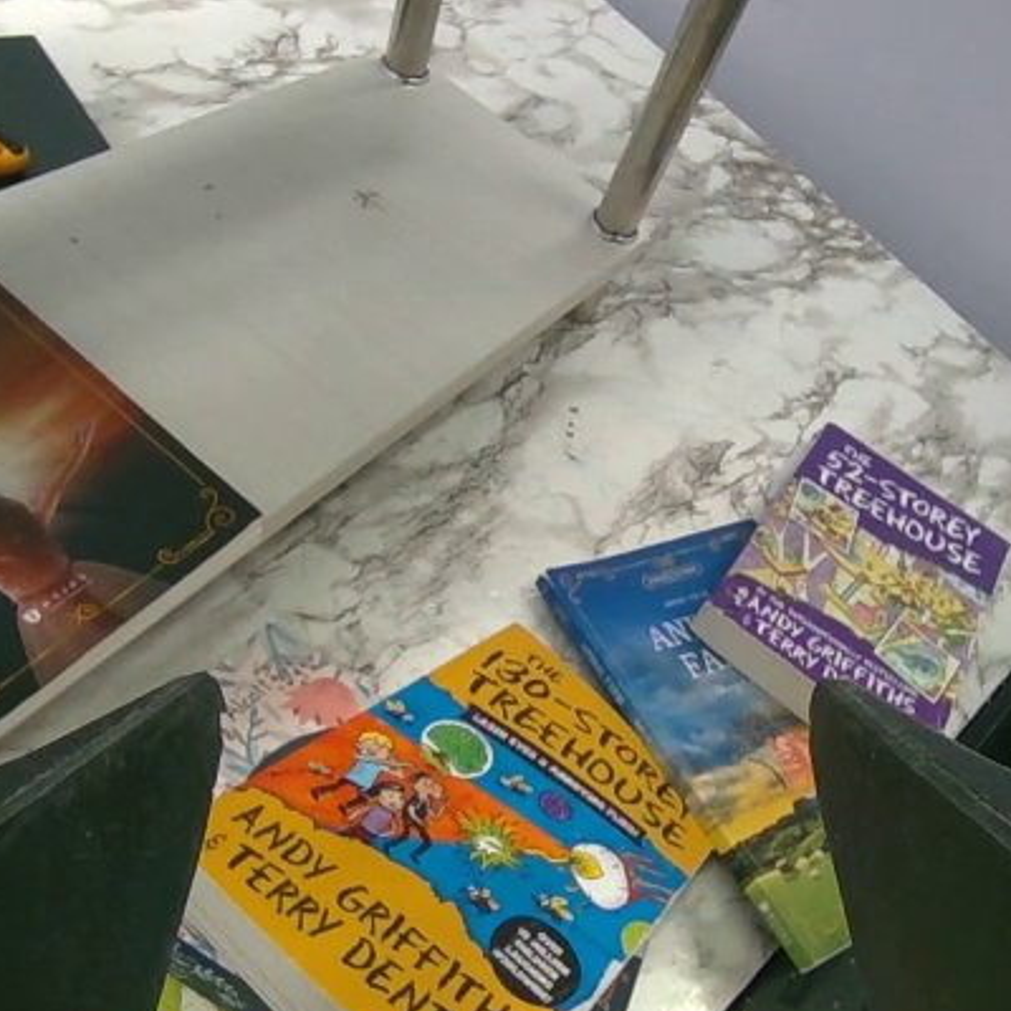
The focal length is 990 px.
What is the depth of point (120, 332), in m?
0.409
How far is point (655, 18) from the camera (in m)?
0.860
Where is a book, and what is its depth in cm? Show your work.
Location: (430, 880)
Edge pixels: (320, 736), (586, 1009)
Span in the image = sqrt((586 - 320)**2 + (1009 - 736)**2) = 381 px
Physical span ~ 12.9 cm
Distance from the camera = focal length * physical span / span in the image = 990 * 12.9 / 381 = 33.5 cm
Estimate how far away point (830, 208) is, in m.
0.795
